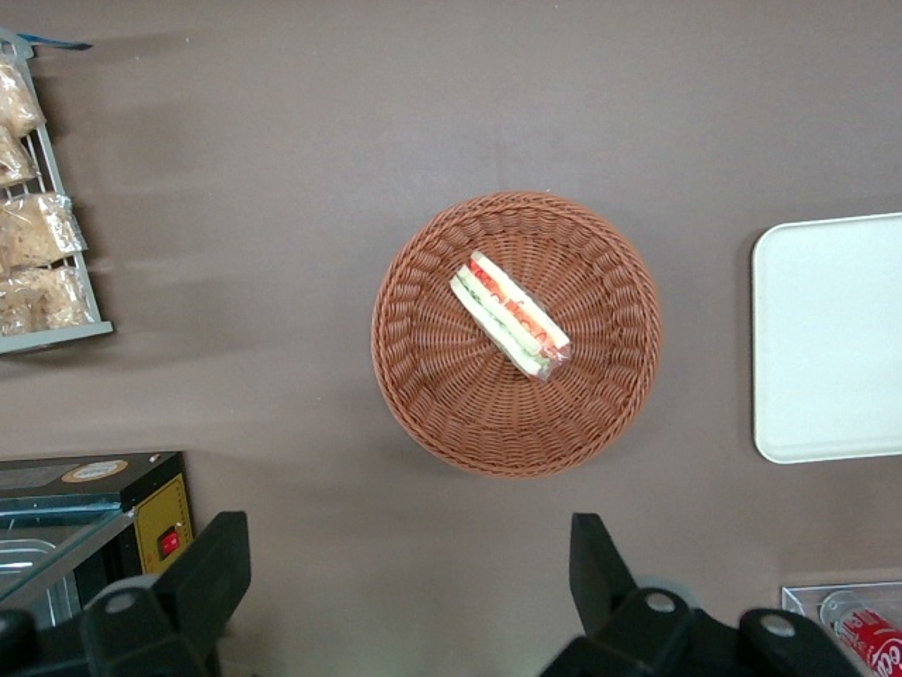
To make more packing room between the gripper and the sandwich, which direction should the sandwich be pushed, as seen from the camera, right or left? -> right
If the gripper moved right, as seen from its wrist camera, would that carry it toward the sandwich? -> yes
